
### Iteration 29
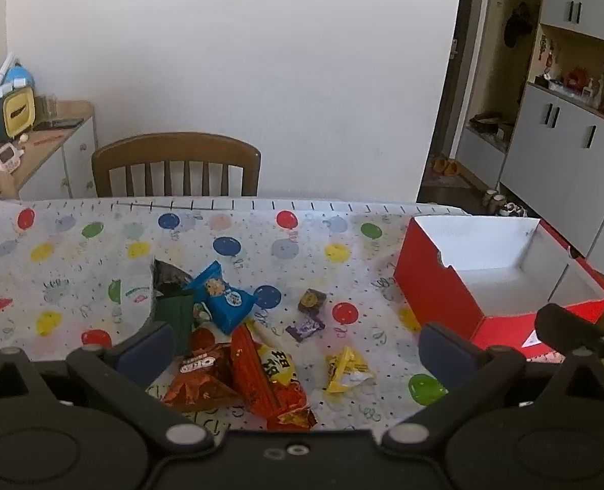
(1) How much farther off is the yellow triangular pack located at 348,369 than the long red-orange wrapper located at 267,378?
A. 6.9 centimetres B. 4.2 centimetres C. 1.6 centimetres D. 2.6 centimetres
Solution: A.
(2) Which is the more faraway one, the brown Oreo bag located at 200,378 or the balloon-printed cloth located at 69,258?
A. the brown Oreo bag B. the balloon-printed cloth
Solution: B.
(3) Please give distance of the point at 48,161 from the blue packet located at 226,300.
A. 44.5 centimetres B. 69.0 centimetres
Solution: B.
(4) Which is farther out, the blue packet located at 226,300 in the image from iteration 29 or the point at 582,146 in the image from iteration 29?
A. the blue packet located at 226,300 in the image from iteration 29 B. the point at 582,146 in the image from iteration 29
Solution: B.
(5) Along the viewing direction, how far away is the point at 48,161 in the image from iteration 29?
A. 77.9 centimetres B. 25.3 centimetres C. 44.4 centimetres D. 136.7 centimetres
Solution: A.

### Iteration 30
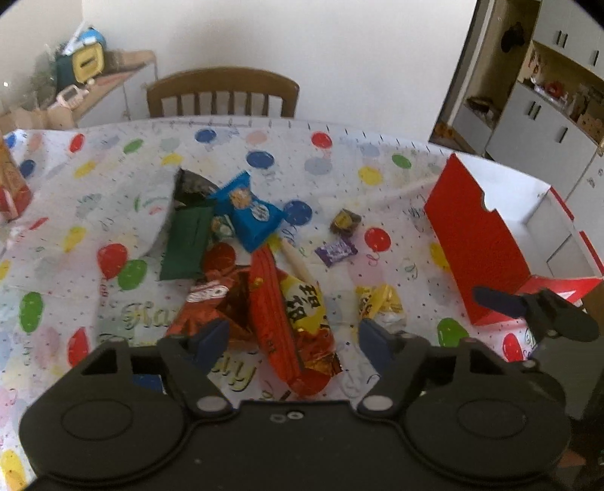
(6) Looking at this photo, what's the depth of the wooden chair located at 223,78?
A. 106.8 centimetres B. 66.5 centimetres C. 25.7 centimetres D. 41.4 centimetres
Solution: B.
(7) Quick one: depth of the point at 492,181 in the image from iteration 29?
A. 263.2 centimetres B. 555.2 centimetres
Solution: A.

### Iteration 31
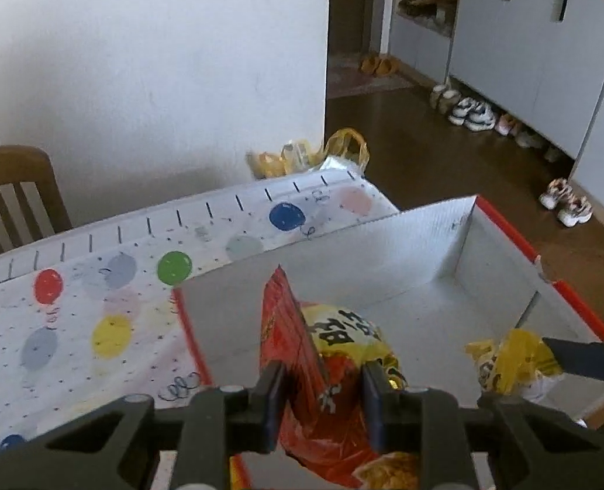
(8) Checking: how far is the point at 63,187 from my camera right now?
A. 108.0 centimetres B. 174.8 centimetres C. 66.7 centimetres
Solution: A.
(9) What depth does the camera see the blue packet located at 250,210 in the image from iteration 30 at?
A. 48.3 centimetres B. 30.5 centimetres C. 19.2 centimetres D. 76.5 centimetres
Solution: B.
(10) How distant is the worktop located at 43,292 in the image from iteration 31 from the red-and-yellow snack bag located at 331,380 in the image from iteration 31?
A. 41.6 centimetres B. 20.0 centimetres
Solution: A.
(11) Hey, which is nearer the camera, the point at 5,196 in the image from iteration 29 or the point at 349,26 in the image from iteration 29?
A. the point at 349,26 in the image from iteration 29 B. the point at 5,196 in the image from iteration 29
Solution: B.
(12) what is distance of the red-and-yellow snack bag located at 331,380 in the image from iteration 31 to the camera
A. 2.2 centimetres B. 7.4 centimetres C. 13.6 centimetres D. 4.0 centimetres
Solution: C.
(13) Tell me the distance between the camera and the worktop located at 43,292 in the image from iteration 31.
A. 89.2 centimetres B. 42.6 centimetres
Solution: B.
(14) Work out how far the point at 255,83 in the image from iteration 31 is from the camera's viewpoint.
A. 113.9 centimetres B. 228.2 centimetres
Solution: A.
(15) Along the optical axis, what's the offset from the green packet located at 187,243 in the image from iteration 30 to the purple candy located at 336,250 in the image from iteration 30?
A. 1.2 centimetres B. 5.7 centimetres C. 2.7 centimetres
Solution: B.
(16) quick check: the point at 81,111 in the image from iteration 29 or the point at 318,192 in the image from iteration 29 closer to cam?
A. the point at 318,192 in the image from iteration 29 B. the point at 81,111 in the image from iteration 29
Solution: B.
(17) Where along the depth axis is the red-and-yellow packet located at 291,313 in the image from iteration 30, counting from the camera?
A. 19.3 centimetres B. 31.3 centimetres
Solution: A.
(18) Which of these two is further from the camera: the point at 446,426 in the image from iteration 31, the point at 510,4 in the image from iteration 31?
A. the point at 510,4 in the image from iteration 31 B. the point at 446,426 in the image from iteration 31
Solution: A.
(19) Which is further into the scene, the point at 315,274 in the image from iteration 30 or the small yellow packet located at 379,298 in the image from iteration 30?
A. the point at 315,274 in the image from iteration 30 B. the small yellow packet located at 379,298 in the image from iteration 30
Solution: A.
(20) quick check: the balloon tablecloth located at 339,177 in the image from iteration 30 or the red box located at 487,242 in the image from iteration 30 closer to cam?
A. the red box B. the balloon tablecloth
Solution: A.
